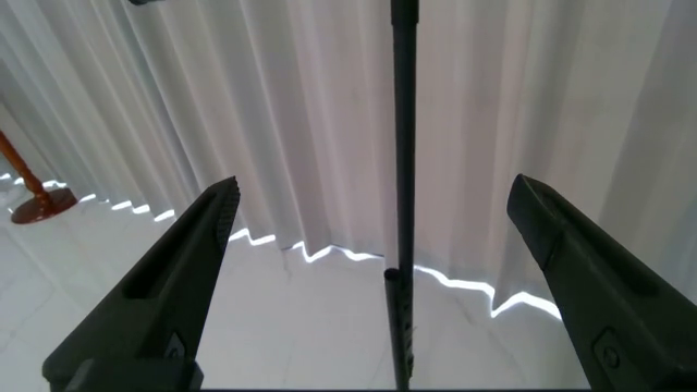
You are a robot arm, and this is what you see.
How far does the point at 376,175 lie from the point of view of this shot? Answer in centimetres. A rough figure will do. 121
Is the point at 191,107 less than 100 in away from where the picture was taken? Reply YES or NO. YES.
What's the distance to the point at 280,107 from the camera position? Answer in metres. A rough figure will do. 1.18
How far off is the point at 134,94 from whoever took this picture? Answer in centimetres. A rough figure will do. 145
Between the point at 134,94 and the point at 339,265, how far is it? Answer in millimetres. 1122
